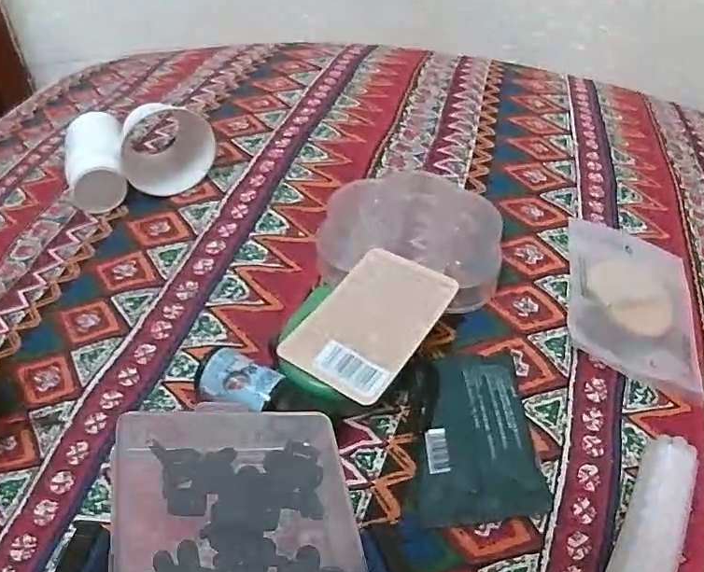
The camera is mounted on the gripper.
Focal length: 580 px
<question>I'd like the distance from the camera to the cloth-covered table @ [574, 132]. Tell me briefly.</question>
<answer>It's roughly 16.9 in from the lens.</answer>
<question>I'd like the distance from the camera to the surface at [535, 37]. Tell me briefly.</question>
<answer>It's roughly 21.3 in from the lens.</answer>
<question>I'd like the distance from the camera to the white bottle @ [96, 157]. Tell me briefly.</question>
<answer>It's roughly 13.4 in from the lens.</answer>
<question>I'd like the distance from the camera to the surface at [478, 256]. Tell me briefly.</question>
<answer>It's roughly 11.8 in from the lens.</answer>
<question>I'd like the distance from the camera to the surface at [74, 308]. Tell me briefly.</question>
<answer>It's roughly 11.7 in from the lens.</answer>
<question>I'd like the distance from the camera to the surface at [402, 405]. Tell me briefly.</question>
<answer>It's roughly 9.9 in from the lens.</answer>
